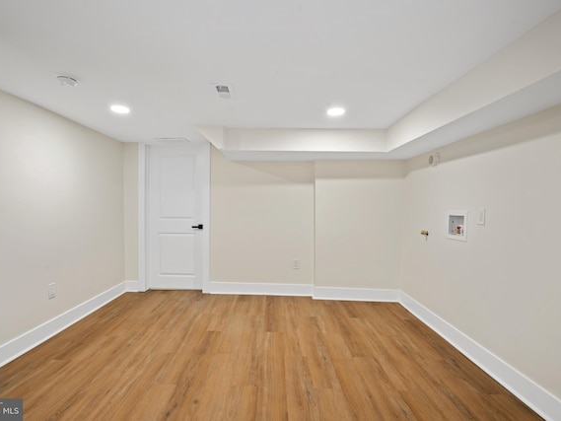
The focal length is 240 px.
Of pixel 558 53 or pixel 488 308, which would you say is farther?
pixel 488 308

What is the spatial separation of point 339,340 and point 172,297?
233 centimetres

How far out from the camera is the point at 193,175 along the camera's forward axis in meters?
3.55

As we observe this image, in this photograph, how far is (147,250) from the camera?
3.53 m

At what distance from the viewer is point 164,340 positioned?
7.31 feet

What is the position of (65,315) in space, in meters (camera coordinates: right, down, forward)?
(-2.26, 1.10, 2.39)

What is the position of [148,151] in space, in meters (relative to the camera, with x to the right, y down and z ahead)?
(-2.00, -0.89, 3.49)

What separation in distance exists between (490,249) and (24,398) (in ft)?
11.6

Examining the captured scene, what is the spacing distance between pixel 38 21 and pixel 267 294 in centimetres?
332

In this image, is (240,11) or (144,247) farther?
(144,247)

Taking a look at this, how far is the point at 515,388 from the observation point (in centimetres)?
174

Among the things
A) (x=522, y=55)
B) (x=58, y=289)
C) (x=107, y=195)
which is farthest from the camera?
(x=107, y=195)

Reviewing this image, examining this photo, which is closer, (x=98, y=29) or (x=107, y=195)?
(x=98, y=29)

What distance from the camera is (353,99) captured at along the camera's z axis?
2011mm

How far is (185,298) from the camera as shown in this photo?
3.28 m

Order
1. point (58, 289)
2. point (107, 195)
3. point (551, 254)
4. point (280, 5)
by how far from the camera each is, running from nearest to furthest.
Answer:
point (280, 5)
point (551, 254)
point (58, 289)
point (107, 195)

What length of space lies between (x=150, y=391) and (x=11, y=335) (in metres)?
1.39

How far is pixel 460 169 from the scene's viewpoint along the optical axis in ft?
7.59

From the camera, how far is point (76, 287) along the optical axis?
8.42 feet

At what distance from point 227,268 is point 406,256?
2461 mm

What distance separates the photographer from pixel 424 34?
1258 millimetres

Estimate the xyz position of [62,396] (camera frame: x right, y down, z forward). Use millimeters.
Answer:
(-1478, 1260, 1538)

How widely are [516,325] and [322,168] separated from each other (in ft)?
7.76
